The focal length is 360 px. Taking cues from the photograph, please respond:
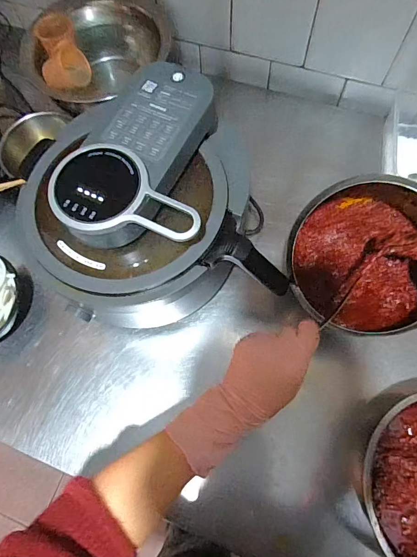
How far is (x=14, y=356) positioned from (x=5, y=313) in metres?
0.080

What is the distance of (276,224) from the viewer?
2.279 ft

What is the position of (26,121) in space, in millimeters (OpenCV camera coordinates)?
(-321, -277, 638)

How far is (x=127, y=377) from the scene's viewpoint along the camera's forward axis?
580 mm

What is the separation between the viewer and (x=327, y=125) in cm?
80.2

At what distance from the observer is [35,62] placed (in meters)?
0.677

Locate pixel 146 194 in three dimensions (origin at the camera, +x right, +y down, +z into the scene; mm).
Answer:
(-71, -96, 413)

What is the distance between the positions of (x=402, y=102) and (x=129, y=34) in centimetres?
54.3

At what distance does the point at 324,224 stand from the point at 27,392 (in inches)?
21.05

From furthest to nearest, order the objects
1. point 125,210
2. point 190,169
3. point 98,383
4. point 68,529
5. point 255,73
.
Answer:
1. point 255,73
2. point 98,383
3. point 190,169
4. point 125,210
5. point 68,529

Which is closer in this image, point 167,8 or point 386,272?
point 386,272

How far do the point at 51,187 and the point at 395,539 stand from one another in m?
0.594

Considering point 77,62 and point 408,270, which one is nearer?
point 408,270

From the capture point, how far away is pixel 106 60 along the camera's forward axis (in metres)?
0.732

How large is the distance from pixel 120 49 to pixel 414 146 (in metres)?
0.608

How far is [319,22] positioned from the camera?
0.644m

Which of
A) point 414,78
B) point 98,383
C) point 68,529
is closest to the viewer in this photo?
point 68,529

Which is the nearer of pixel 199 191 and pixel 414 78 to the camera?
pixel 199 191

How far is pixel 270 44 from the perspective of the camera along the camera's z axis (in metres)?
0.707

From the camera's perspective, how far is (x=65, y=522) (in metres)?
0.301

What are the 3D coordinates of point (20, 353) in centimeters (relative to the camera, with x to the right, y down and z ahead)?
(-31.7, 12.7, 60.4)

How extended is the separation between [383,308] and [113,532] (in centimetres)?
42.1

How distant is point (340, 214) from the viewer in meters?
0.545
